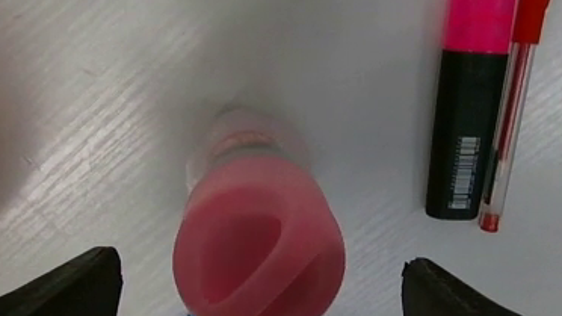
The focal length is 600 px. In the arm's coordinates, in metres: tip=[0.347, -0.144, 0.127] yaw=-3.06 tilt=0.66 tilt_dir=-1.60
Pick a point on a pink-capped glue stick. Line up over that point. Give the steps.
Pink-capped glue stick: at (259, 247)
Where the gripper would land: (256, 265)
Error right in the picture ≈ 0.000 m
Error up in the picture ≈ 0.009 m
Picture right, in the arm's axes = (cos(yaw), sin(yaw)) = (cos(-3.06), sin(-3.06)) = (-0.997, -0.082)
Picture up, in the arm's axes = (-sin(yaw), cos(yaw)) = (0.082, -0.997)
Move = error right × picture right + error up × picture up = 0.000 × (-0.997, -0.082) + 0.009 × (0.082, -0.997) = (0.001, -0.009) m
Target = tip + move = (0.347, -0.144) + (0.001, -0.009) = (0.348, -0.153) m
Length of the move = √(0.001² + (-0.009)²) = 0.009 m
Lined up before moving (within 0.02 m)? 0.009 < 0.02, so yes
